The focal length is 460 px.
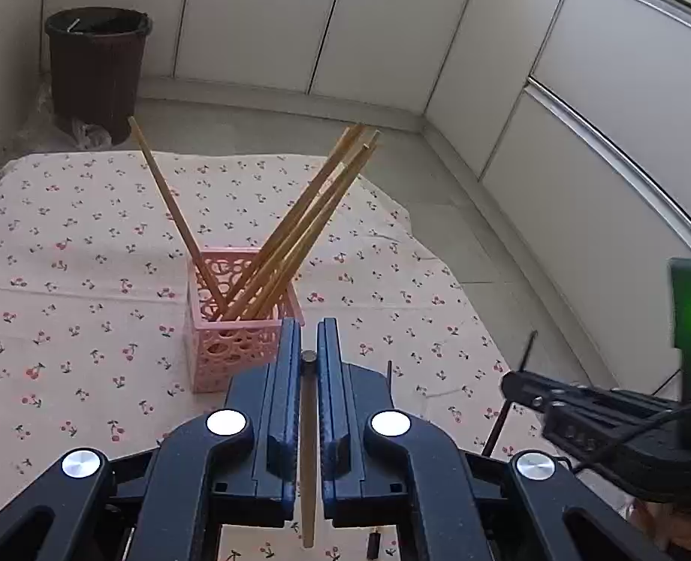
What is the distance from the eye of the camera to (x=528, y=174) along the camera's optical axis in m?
1.028

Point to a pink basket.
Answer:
(242,319)

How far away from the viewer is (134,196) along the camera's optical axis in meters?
0.493

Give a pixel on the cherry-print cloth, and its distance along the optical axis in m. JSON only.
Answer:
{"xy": [27, 330], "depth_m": 0.335}

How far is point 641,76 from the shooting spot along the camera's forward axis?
697 millimetres

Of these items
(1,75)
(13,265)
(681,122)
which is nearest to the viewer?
(13,265)

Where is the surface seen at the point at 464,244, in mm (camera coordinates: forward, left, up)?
(1125, -296, 85)

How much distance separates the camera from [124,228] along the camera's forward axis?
453mm

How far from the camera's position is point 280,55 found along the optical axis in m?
1.176

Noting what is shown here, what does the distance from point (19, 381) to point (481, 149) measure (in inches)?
46.45

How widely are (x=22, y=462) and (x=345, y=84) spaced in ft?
4.231

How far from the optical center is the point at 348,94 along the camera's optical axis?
1.328 meters

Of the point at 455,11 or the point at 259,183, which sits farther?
the point at 455,11

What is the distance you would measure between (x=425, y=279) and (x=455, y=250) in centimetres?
56.7

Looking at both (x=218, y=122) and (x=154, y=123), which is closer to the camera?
(x=154, y=123)

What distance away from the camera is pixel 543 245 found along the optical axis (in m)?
0.999

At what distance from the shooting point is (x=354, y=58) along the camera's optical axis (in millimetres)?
1238

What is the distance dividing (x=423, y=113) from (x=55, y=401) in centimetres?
140.0

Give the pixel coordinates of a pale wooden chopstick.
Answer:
(309, 473)

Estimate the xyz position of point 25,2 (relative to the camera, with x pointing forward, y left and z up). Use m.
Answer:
(0.735, 0.743, 0.623)
